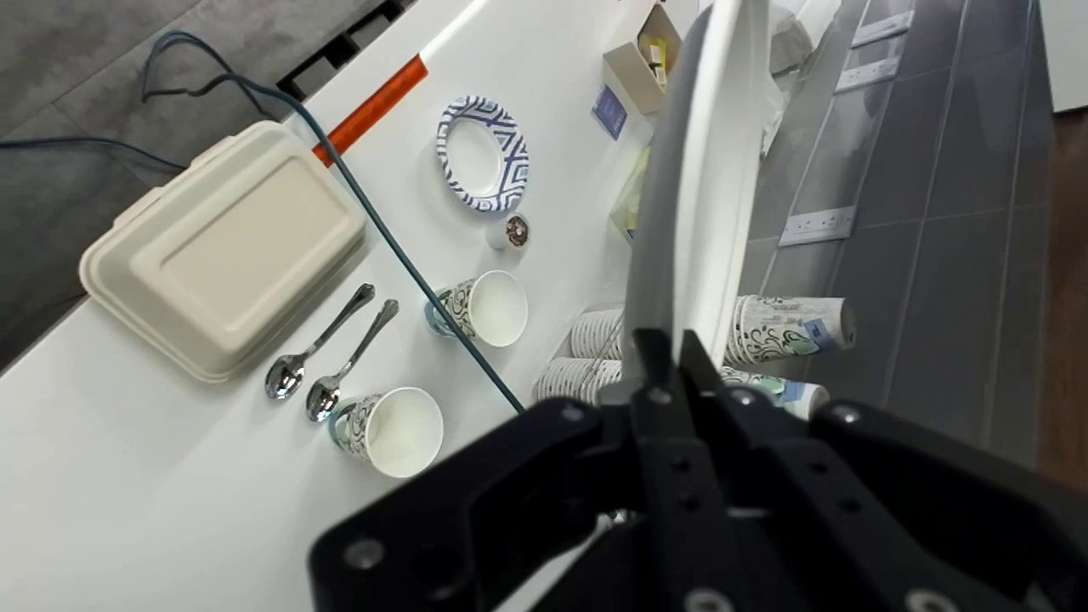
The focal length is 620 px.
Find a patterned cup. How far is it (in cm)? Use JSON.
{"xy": [383, 423], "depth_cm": 60.4}
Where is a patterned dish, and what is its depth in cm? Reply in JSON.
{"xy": [478, 109], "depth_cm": 82.1}
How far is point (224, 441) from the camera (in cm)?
60.1
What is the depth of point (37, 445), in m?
0.503
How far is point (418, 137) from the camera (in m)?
0.778
